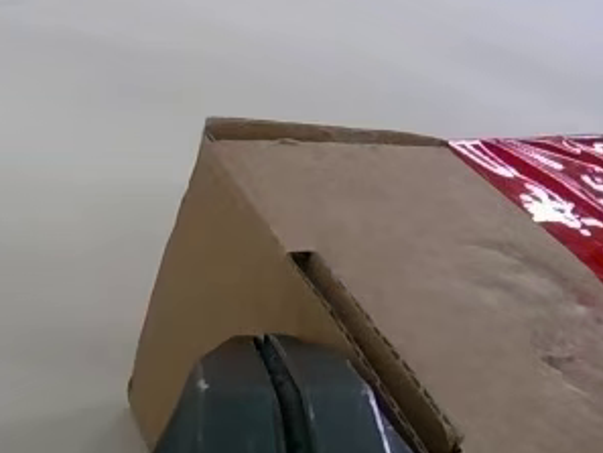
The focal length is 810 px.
Give me the range from the camera to pixel (x=571, y=362).
A: 22.0 centimetres B: 11.3 centimetres C: 5.8 centimetres D: 42.8 centimetres
B
Which sits further from the lens, pixel (x=350, y=330) or pixel (x=601, y=303)?
A: pixel (x=601, y=303) B: pixel (x=350, y=330)
A
Tell me which of pixel (x=163, y=332) and pixel (x=336, y=252) sits nearer to the lens.
A: pixel (x=163, y=332) B: pixel (x=336, y=252)
B
I'd like to know the distance between pixel (x=413, y=269) and pixel (x=283, y=242).
A: 2.0 centimetres B: 7.4 centimetres C: 4.8 centimetres D: 3.1 centimetres
A
Quick one: depth of pixel (x=283, y=242)?
A: 6.9 centimetres B: 10.9 centimetres
B
Looking at this photo, what's the depth of pixel (x=413, y=269)?
A: 21.5 centimetres B: 11.7 centimetres
B
